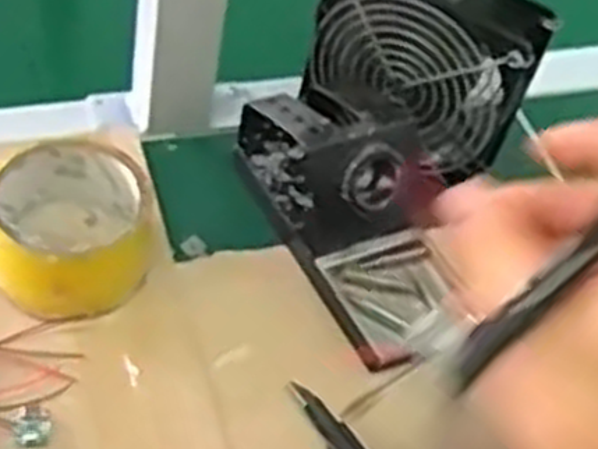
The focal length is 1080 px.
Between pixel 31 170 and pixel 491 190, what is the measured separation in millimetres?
265

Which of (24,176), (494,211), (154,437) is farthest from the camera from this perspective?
(24,176)

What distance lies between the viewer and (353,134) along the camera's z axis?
22.60 inches

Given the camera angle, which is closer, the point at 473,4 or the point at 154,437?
the point at 154,437

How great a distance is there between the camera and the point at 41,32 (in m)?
1.06

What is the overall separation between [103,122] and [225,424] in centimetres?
22.1

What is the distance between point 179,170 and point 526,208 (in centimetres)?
29.7

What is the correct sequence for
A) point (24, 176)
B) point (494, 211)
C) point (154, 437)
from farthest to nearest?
point (24, 176)
point (154, 437)
point (494, 211)

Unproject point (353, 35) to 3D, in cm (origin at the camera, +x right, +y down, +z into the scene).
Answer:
(2.9, -10.6, 62.1)

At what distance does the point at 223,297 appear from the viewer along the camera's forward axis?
57.8cm

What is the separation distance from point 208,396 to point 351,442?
7.4cm

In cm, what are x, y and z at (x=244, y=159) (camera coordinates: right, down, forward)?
(-3.3, -3.8, 64.1)

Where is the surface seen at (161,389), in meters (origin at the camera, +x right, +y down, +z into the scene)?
(-0.070, 0.083, 0.538)

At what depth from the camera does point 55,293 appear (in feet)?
1.77

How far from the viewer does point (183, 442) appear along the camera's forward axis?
52.0cm

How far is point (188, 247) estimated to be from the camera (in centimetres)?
60.0

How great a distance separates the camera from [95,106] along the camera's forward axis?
2.187 ft

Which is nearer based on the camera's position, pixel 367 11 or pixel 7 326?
pixel 7 326

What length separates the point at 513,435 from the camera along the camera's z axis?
1.166 ft

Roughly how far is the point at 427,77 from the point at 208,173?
0.481ft

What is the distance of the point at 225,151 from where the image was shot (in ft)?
2.19

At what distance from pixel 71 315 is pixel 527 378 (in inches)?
10.65

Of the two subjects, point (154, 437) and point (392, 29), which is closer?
point (154, 437)
